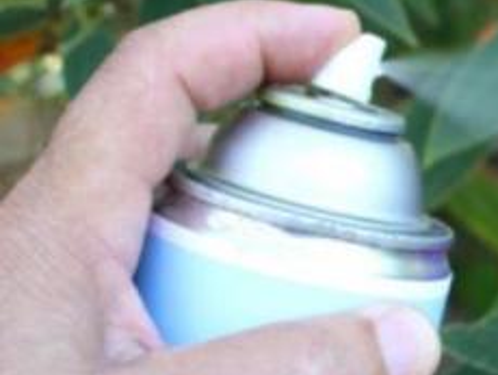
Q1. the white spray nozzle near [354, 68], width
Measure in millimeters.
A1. About 14 millimeters across.

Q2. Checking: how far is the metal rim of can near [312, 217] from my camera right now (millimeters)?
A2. I'd estimate 616 millimeters.

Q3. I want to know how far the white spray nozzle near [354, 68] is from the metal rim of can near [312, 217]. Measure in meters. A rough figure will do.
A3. The distance is about 0.06 meters.

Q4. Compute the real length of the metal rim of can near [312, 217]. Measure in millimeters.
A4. Somewhere around 66 millimeters.

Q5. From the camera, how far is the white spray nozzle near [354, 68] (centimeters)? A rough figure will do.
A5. I'd estimate 66 centimeters.

